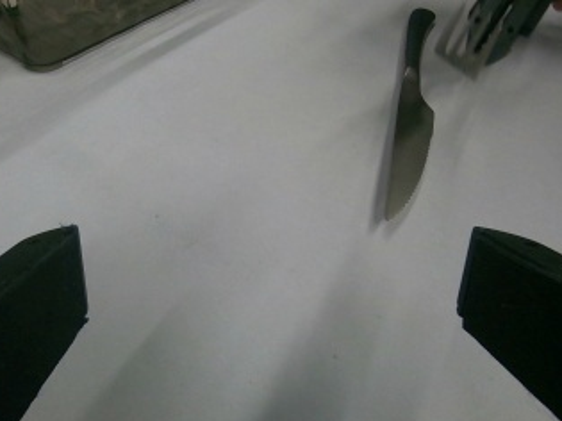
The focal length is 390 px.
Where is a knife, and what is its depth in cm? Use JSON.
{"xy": [414, 116], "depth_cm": 21.1}
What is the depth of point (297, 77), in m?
0.223
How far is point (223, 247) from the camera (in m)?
0.147
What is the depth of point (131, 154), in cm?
16.8
